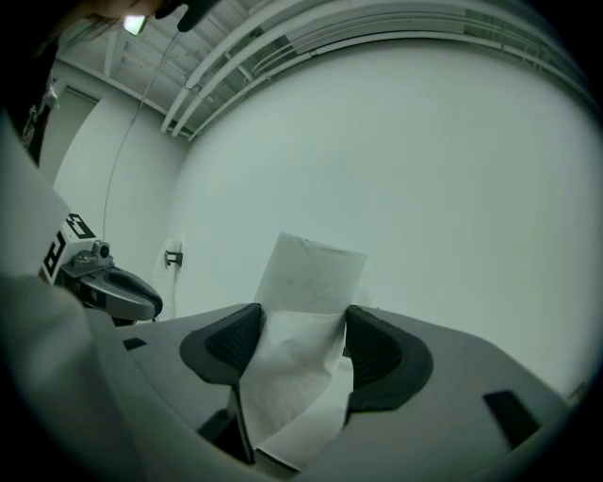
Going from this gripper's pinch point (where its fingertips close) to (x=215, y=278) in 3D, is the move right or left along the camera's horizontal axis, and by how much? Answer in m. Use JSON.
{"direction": "left", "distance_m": 0.383}

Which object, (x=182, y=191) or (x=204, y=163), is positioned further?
(x=182, y=191)

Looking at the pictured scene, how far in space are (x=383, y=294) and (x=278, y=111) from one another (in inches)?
36.69

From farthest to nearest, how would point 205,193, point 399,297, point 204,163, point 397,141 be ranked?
point 204,163, point 205,193, point 397,141, point 399,297

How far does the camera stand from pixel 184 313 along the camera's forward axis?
2.366 ft

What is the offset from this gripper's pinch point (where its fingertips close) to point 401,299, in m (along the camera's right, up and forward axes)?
(0.226, -0.081, 0.151)

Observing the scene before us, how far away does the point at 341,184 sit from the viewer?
37.4 cm

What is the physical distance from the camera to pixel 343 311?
88 millimetres

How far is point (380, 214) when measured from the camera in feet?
1.026

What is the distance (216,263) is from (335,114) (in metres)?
0.800

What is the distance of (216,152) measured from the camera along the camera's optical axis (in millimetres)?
885

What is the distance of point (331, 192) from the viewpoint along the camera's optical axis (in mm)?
384

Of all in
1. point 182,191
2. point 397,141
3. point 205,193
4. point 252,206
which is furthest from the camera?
point 182,191

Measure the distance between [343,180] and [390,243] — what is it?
21.0 centimetres

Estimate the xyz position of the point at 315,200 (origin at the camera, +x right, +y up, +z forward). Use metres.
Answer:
(0.041, 0.109, 0.404)

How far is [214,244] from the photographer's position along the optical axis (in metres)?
0.626

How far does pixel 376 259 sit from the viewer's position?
0.301 metres

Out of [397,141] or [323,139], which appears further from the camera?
[323,139]

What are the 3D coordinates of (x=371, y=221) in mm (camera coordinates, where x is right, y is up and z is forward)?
(170, 40, 320)

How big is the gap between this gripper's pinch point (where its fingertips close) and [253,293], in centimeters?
40.2

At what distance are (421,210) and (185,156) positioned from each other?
2.584 metres

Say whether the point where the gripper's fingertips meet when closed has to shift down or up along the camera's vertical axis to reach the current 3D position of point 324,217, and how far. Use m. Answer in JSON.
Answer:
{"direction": "up", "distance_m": 0.109}

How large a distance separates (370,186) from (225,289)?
2.074 feet

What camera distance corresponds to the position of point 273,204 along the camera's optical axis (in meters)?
0.479

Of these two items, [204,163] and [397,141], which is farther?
[204,163]

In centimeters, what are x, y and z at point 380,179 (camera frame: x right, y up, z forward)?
(20.5, 15.3, 32.5)

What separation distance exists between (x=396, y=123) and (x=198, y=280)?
3.571 feet
